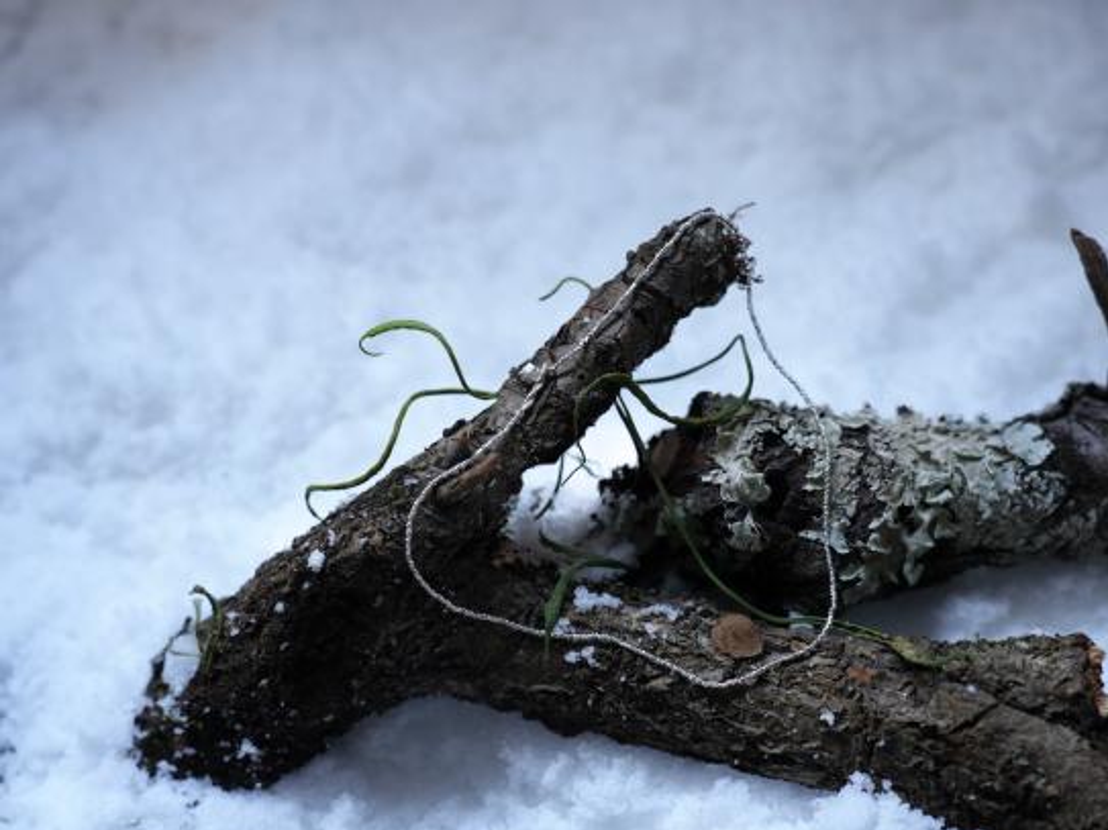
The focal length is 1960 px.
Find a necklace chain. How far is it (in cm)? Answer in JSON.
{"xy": [523, 415], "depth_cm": 55.9}
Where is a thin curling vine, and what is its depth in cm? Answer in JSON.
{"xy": [737, 596], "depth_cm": 57.2}
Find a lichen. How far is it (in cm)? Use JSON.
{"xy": [896, 488], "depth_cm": 58.5}
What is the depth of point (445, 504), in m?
0.55
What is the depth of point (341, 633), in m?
0.57
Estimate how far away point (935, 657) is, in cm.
55.3
